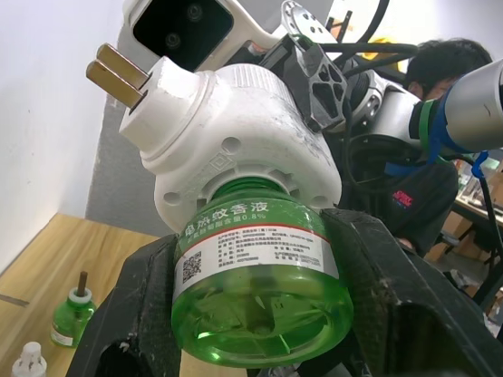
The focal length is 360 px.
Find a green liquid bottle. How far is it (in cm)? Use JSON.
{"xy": [259, 269], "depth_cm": 7.1}
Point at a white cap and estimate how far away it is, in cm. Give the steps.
Position in the image: (28, 369)
Edge pixels: (12, 367), (45, 370)
Apparent span = √((45 - 12)² + (370 - 367)²) = 33 px
Physical span ≈ 2.5 cm
Depth = focal length · physical span / apparent span = 360 · 2.5 / 33 = 27.3 cm
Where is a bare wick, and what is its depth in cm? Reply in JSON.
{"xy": [82, 284], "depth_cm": 33.2}
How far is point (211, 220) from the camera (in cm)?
8.5
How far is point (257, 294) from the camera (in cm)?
7.2
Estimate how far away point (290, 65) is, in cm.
13.1
